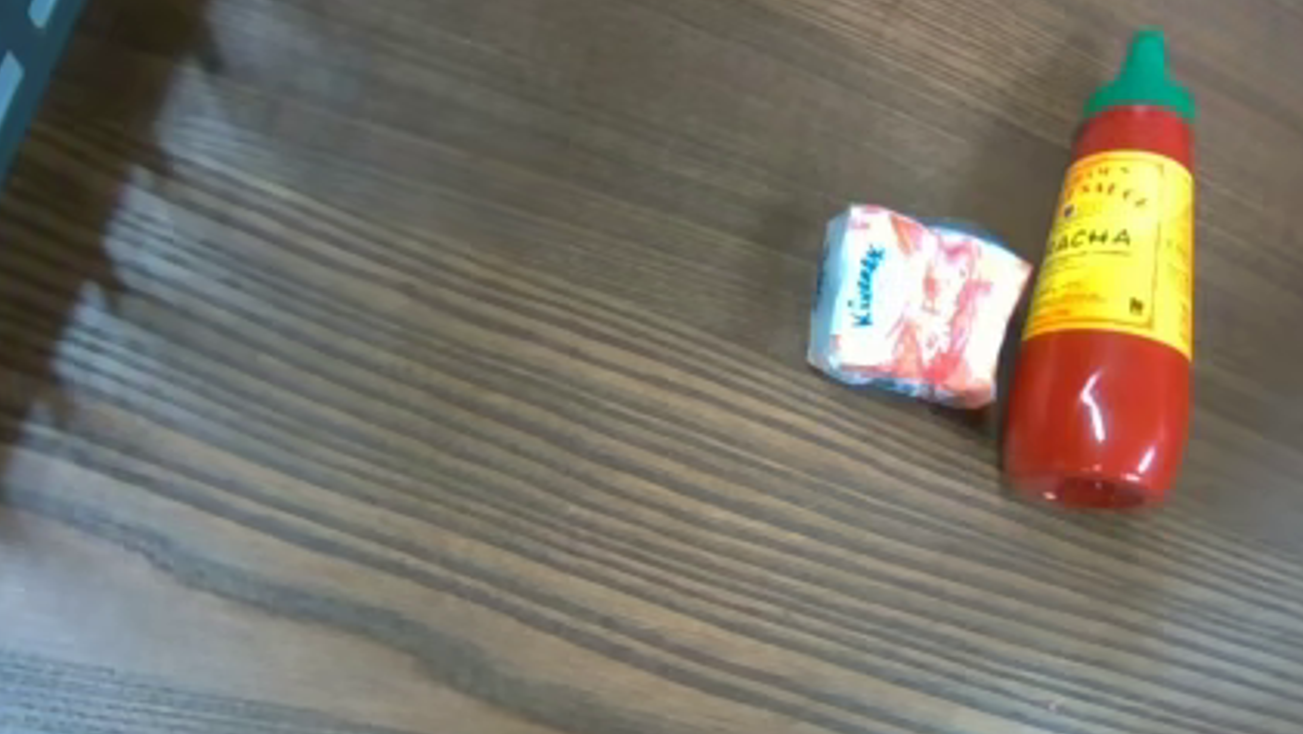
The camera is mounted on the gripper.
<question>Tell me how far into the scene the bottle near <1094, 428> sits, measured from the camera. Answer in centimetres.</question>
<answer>33.5 cm</answer>
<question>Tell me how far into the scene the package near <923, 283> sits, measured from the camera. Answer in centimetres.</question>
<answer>33.5 cm</answer>
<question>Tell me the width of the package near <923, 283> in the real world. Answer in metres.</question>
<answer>0.066 m</answer>
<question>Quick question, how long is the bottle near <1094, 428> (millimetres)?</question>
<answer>159 mm</answer>
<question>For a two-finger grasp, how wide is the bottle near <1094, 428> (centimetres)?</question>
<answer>4.9 cm</answer>
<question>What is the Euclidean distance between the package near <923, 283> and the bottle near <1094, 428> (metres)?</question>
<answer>0.075 m</answer>
